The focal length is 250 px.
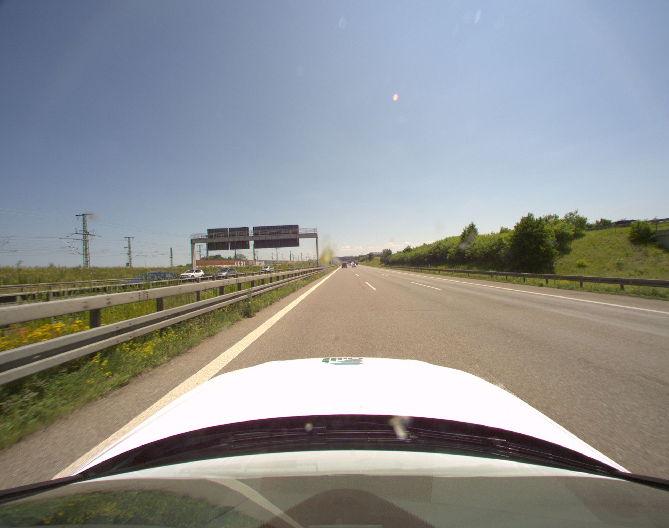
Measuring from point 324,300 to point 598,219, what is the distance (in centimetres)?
7939

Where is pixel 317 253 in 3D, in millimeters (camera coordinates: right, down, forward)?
(-4147, -1758, 47806)

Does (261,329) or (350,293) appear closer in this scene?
(261,329)

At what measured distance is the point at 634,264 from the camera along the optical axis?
2750 centimetres

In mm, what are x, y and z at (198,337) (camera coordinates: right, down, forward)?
(-2733, 1435, 4869)

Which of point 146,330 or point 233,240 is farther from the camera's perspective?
point 233,240

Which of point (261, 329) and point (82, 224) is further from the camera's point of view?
point (82, 224)

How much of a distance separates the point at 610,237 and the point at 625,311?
36.3 metres

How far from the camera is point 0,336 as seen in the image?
3.75 metres

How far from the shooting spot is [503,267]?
35.0 meters

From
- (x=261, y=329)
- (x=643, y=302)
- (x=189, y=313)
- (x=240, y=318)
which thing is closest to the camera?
(x=189, y=313)

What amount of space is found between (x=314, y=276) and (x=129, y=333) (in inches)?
846

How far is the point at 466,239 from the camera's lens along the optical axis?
4628 centimetres

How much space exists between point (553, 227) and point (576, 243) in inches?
130

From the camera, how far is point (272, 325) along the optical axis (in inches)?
254

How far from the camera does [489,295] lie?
11866 mm

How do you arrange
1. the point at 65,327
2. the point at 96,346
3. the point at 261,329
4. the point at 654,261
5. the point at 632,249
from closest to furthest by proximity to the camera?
1. the point at 96,346
2. the point at 65,327
3. the point at 261,329
4. the point at 654,261
5. the point at 632,249

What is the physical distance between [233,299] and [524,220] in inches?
1410

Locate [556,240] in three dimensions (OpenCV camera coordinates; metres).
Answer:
(29.20, -2.93, 33.64)

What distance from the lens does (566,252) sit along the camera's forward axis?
1236 inches

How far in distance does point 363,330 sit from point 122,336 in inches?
171

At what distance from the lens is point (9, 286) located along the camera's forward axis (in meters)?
22.7

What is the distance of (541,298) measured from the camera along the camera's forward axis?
35.0 feet
